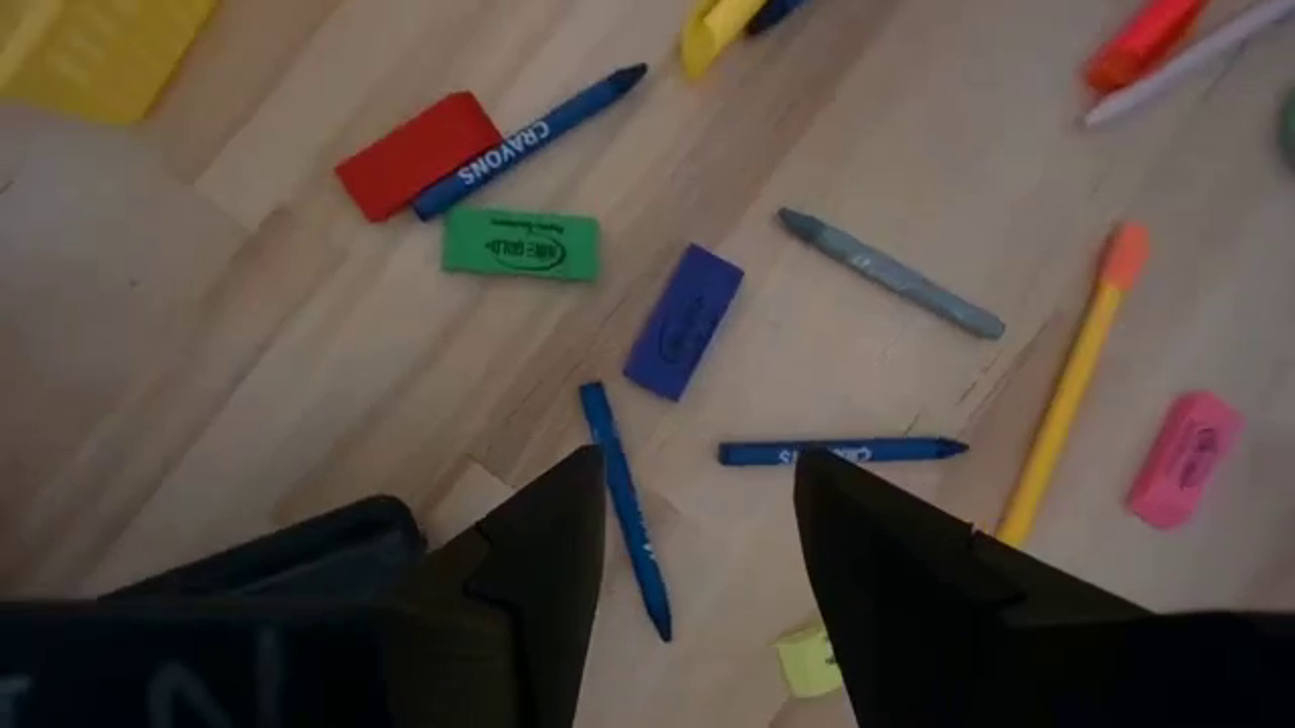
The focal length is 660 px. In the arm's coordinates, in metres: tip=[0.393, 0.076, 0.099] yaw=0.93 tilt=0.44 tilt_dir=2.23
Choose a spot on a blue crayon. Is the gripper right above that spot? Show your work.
Blue crayon: at (630, 512)
Going straight down, the gripper lands at: (642, 452)
Offset right in the image ~ -0.004 m
Offset up in the image ~ -0.019 m
Image right, in the arm's axes = (cos(yaw), sin(yaw)) = (cos(0.93), sin(0.93)) = (0.598, 0.802)
Image up, in the arm's axes = (-sin(yaw), cos(yaw)) = (-0.802, 0.598)
Move = offset right * image right + offset up * image up = -0.004 * (0.598, 0.802) + (-0.019) * (-0.802, 0.598) = (0.013, -0.015) m
New position = tip + move = (0.393, 0.076) + (0.013, -0.015) = (0.406, 0.061) m
Length of the move = sqrt(0.013**2 + (-0.015)**2) = 0.01985 m
Lined up (within 0.02 m)? 0.01985 < 0.02, so yes
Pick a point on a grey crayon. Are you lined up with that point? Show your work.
Grey crayon: at (889, 274)
Going straight down, the gripper lands at: (642, 452)
Offset right in the image ~ 0.085 m
Offset up in the image ~ 0.061 m
Image right, in the arm's axes = (cos(yaw), sin(yaw)) = (cos(0.93), sin(0.93)) = (0.598, 0.802)
Image up, in the arm's axes = (-sin(yaw), cos(yaw)) = (-0.802, 0.598)
Move = offset right * image right + offset up * image up = 0.085 * (0.598, 0.802) + 0.061 * (-0.802, 0.598) = (0.002, 0.105) m
New position = tip + move = (0.393, 0.076) + (0.002, 0.105) = (0.395, 0.181) m
Length of the move = sqrt(0.002**2 + 0.105**2) = 0.105 m
Lined up (within 0.02 m)? 0.105 >= 0.02, so no
